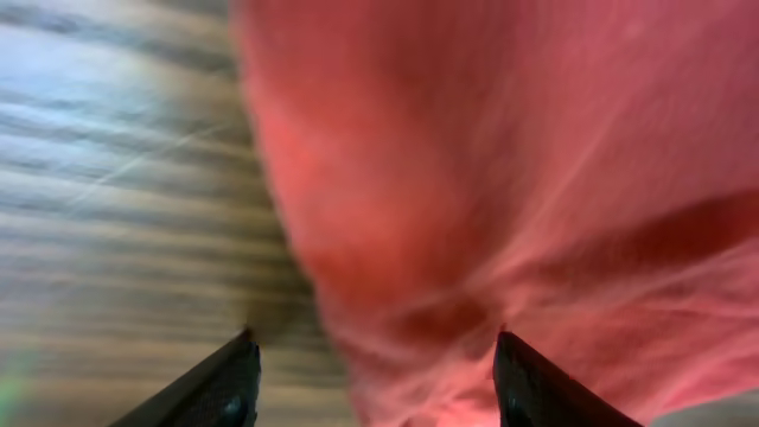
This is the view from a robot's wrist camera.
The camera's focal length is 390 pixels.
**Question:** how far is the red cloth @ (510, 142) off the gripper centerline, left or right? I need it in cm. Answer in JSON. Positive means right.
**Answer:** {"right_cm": 2.3}

